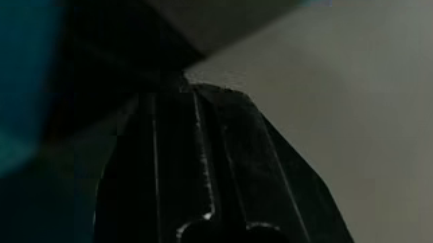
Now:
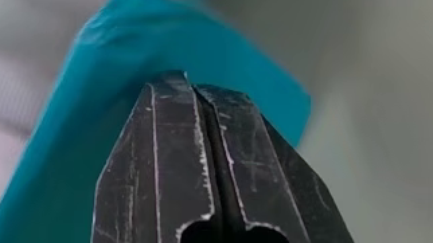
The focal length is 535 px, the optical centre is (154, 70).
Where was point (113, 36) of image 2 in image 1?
moved
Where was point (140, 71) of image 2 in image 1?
moved
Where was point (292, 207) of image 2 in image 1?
on the gripper
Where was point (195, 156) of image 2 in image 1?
on the gripper
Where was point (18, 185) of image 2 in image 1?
moved
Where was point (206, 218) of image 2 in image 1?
on the gripper
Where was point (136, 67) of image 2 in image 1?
moved
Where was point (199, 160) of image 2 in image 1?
on the gripper
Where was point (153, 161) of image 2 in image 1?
on the gripper
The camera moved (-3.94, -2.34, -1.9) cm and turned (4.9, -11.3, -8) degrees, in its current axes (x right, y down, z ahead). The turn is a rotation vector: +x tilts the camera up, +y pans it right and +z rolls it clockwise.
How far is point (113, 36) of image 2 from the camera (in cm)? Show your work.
Same point in image 1: it moved, so can't triangulate
Depth ≈ 8.4 cm
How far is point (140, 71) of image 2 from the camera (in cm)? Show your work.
Same point in image 1: it moved, so can't triangulate
Depth ≈ 9.1 cm
